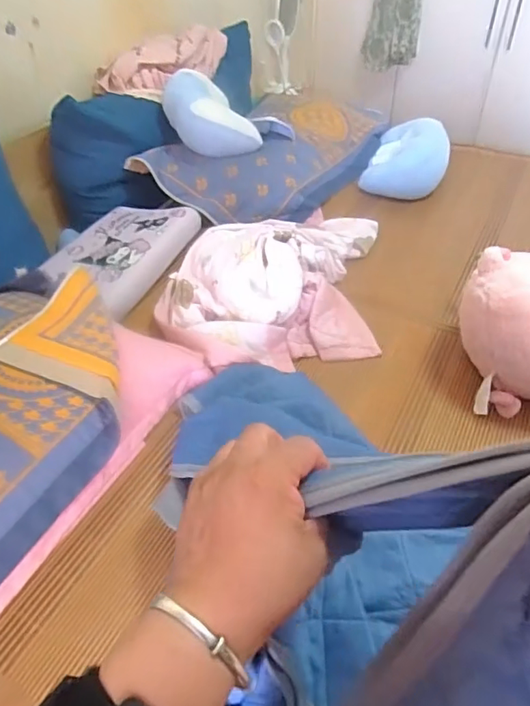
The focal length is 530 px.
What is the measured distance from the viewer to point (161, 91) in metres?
1.431

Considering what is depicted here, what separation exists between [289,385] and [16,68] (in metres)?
0.976

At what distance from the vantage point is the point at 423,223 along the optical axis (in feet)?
4.396

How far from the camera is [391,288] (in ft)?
3.771

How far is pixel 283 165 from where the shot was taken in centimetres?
132.3

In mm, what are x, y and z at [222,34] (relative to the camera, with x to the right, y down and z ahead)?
(-131, -978, 1633)

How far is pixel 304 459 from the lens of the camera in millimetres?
288

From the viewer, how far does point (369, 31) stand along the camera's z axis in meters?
2.274

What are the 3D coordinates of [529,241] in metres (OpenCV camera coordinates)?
(0.617, -0.260, 1.240)

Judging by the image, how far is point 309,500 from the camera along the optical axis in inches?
10.88

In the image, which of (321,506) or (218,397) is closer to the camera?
(321,506)

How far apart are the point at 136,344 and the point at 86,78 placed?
37.00 inches

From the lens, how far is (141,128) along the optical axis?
1.313 m

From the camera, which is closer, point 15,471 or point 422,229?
point 15,471

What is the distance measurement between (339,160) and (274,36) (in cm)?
85.7

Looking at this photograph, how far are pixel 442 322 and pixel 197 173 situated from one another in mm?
698

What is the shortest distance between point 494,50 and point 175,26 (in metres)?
1.381

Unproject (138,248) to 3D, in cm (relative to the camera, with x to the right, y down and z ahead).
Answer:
(-27.1, -22.4, 113.8)

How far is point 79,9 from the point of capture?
1.334 meters

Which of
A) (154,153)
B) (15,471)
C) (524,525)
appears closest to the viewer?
(524,525)

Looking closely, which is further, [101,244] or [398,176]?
[398,176]

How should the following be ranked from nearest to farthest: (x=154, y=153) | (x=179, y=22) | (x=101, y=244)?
(x=101, y=244) < (x=154, y=153) < (x=179, y=22)

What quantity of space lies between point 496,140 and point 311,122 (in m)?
1.323
